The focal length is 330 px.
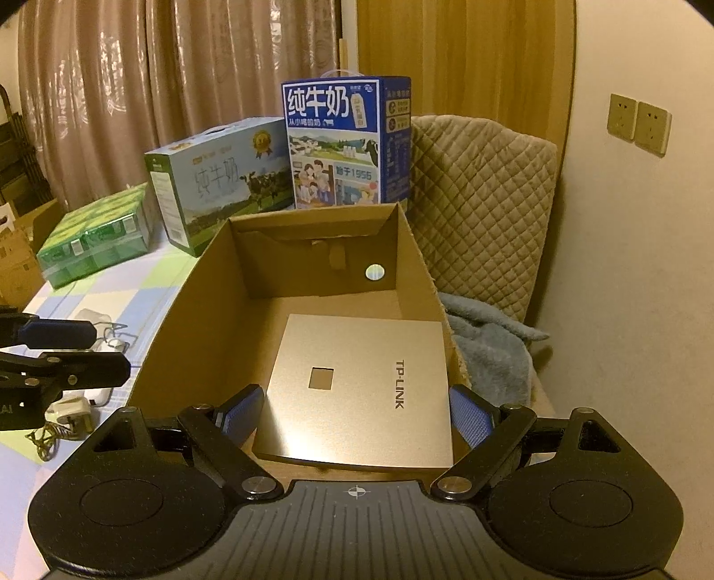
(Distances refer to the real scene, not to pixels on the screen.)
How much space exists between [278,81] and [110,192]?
1086mm

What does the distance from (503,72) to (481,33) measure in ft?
0.320

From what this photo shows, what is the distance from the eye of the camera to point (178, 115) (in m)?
1.176

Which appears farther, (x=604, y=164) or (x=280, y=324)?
(x=604, y=164)

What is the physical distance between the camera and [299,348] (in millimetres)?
155

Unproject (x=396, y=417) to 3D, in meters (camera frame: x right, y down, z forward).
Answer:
(0.016, 0.044, 0.132)

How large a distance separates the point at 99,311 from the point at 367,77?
0.584 metres

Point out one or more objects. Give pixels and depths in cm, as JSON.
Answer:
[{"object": "green milk carton", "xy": [214, 188], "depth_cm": 53.6}, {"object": "gold TP-LINK box", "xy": [357, 393], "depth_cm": 13.9}, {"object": "blue milk carton", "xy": [348, 142], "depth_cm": 51.0}, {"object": "open cardboard box", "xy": [178, 312], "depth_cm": 25.7}]

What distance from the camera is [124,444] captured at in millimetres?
68

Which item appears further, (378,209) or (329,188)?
(329,188)

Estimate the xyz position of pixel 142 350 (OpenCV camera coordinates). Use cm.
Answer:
(-29.4, 5.6, 39.1)

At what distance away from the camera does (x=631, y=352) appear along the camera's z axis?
496 millimetres

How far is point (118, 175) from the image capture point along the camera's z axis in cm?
132.7

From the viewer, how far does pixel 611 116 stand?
1.448 feet

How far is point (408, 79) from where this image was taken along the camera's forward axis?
45.5 cm

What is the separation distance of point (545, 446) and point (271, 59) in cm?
152.5

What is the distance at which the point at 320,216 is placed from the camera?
0.383 m

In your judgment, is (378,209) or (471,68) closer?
(378,209)
